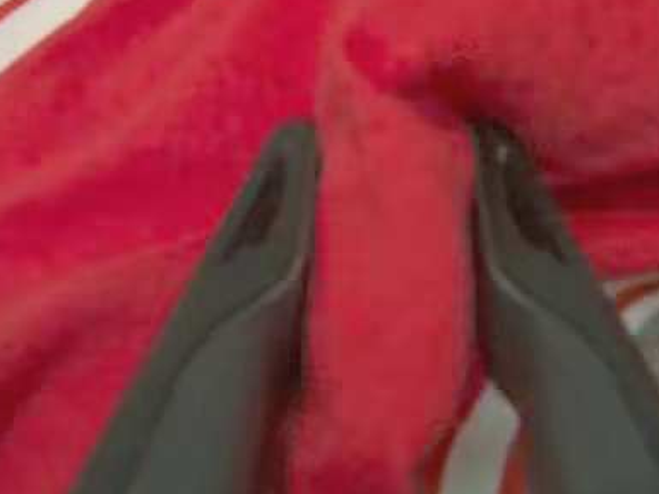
(1) From this vantage point, how far off is the garment located at (x=96, y=79)?
(A) 20.6 cm
(B) 8.2 cm
(C) 13.0 cm
Solution: (C) 13.0 cm
(2) How long would a straight line from point (x=72, y=105) to the garment located at (x=96, y=79) be?
Solution: 0.6 cm
(3) Give me the depth of point (x=55, y=209).
(A) 12.1 cm
(B) 6.2 cm
(C) 23.7 cm
(D) 3.2 cm
Solution: (A) 12.1 cm
(4) Estimate depth: point (x=55, y=72).
(A) 8.7 cm
(B) 12.9 cm
Solution: (B) 12.9 cm
(5) Estimate depth: point (x=7, y=243).
(A) 2.6 cm
(B) 7.2 cm
(C) 4.3 cm
(D) 12.2 cm
Solution: (D) 12.2 cm
(6) Distance from camera to point (x=2, y=72): does it exceed 30 cm?
(A) No
(B) Yes
Solution: (A) No
(7) Can you tell how far point (x=177, y=77) is from the camera?
(A) 12.3 cm
(B) 7.3 cm
Solution: (A) 12.3 cm
(8) What's the depth of point (x=72, y=105) in this frame?
(A) 12.8 cm
(B) 6.9 cm
Solution: (A) 12.8 cm
